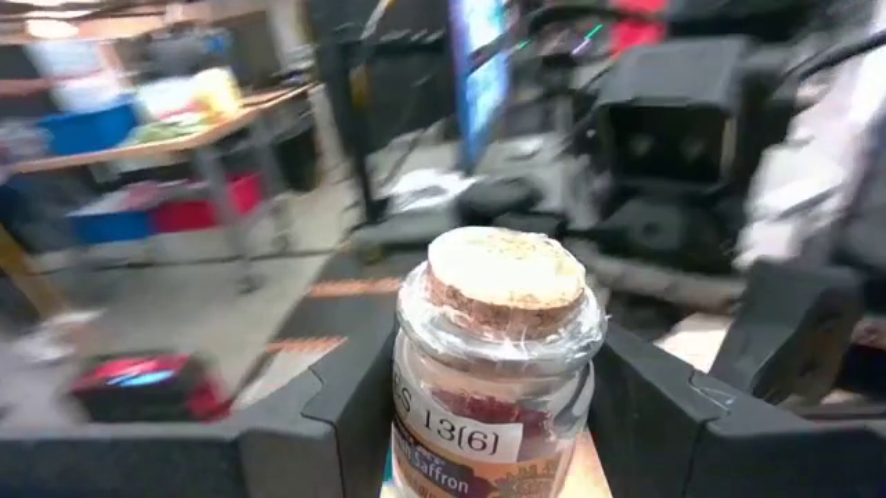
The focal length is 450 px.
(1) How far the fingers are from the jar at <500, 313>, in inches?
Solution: Approx. 1.5 in
